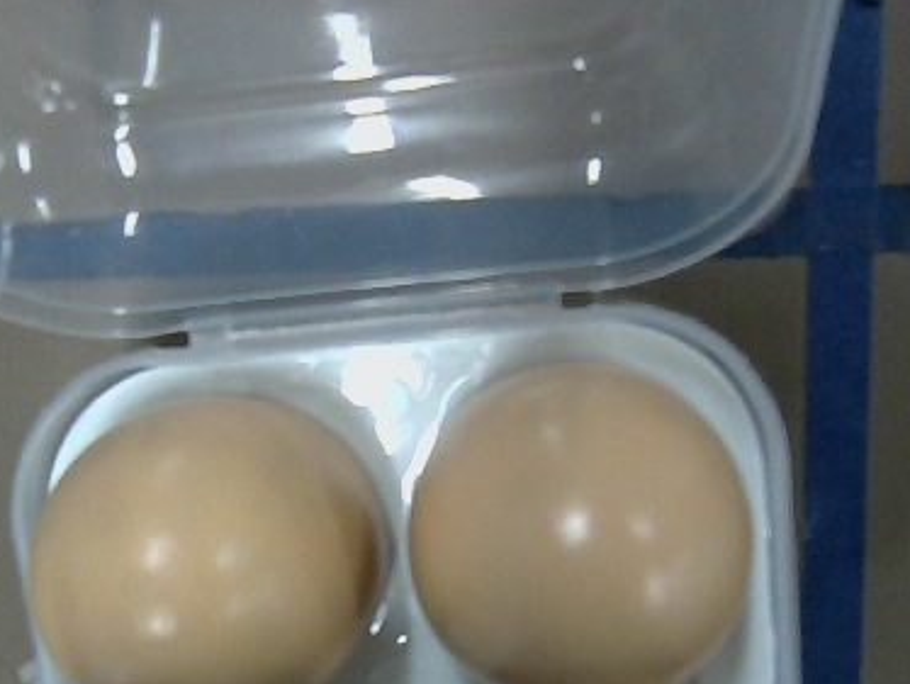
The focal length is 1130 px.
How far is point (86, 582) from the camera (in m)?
0.124
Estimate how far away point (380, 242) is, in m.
0.170
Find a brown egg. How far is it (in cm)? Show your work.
Pixel: (205, 558)
Edges: (30, 564), (380, 564)
Size in pixels = 380 - 30 = 350 px
Actual size ~ 4.0 cm
Depth = focal length * actual size / size in pixels = 1130 * 4.0 / 350 = 12.9 cm
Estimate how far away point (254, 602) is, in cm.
12.5
